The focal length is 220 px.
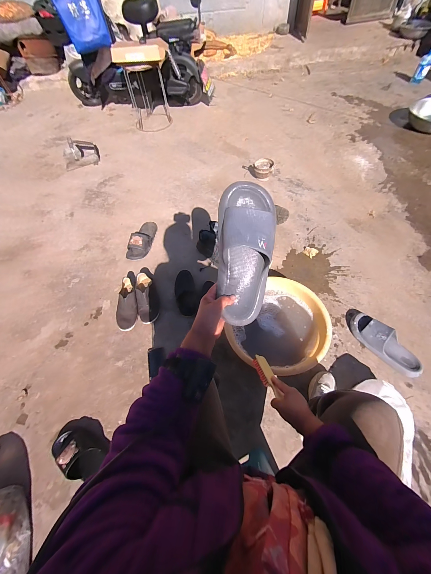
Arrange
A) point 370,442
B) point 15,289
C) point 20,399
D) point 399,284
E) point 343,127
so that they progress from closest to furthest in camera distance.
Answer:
point 370,442
point 20,399
point 399,284
point 15,289
point 343,127

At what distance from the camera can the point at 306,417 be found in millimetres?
461

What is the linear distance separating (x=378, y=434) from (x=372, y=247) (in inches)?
44.45

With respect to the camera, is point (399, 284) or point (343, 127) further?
point (343, 127)

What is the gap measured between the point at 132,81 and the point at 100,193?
1308 millimetres

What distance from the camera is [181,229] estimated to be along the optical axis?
139.6cm

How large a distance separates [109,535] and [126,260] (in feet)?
4.219

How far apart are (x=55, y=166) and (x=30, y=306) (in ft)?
5.128

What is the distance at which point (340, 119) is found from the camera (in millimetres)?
2068

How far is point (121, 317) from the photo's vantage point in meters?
1.072

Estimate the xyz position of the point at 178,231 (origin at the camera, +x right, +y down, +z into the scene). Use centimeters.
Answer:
(-22.8, -34.4, 138.9)

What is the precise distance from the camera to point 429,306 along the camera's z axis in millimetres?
1046

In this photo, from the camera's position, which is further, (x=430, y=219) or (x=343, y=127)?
(x=343, y=127)

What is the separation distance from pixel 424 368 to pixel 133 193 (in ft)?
6.351

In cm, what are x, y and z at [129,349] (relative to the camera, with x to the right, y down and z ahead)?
(-40.3, 29.4, 104.6)

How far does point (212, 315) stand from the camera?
44.9cm

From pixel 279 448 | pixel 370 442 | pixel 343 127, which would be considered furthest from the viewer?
pixel 343 127

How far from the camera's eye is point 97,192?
1.700 meters

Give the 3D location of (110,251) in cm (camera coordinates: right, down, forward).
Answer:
(-64.3, -21.9, 136.7)

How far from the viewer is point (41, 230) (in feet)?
4.900

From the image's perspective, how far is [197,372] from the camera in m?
0.380

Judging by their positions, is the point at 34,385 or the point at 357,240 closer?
the point at 34,385

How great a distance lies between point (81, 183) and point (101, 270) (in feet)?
3.114
